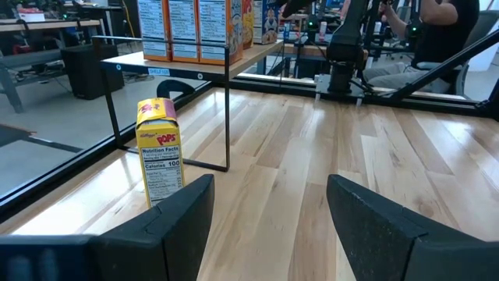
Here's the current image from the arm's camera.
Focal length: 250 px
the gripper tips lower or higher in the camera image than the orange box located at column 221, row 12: lower
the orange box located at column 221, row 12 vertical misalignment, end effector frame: 10.2cm up
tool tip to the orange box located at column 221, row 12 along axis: 26.0cm
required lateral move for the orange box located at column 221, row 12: left
